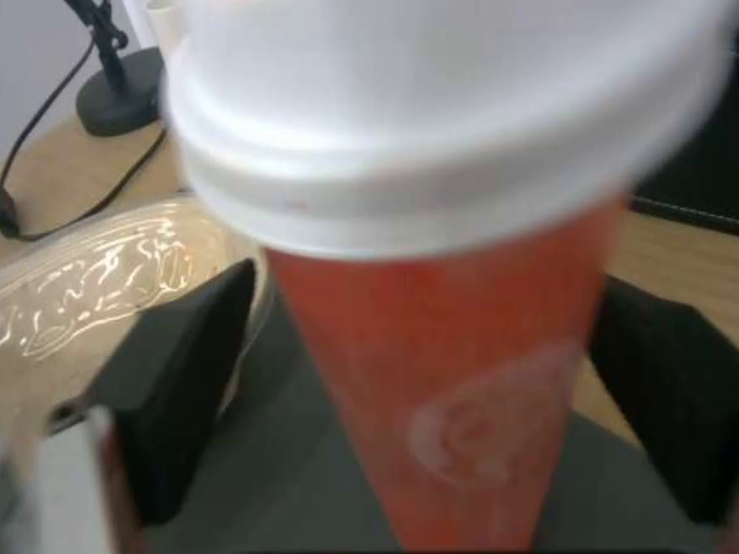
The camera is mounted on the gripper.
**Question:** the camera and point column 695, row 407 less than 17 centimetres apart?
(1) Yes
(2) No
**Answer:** (1) Yes

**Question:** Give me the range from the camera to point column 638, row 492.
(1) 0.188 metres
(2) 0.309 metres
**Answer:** (1) 0.188 metres

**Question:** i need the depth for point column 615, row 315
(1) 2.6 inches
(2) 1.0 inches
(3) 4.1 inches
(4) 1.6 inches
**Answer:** (3) 4.1 inches

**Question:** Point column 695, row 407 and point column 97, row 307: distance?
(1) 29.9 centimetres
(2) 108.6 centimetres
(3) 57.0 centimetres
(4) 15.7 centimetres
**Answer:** (1) 29.9 centimetres

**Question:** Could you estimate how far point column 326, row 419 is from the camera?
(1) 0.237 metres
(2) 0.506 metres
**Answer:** (1) 0.237 metres

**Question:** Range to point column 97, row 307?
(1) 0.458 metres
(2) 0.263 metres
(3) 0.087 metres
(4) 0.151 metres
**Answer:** (2) 0.263 metres

